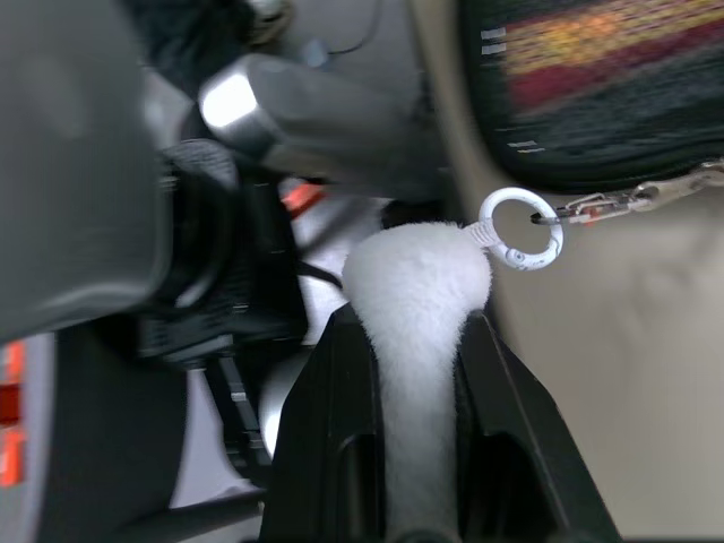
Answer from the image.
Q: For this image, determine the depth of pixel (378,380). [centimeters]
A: 6.9
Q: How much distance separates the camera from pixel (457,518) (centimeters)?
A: 6.5
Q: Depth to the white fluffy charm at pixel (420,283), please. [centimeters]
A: 7.5
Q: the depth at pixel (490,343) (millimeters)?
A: 72
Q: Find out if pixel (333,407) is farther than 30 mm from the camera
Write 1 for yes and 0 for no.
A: 1
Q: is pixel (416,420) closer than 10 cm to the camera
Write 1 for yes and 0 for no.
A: 1
